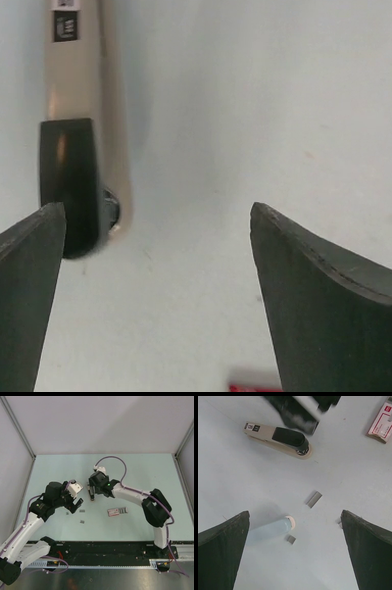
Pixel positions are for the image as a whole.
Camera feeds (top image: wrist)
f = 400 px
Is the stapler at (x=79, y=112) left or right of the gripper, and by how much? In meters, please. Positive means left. 0.034
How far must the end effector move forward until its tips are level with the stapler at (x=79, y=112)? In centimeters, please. 4.6
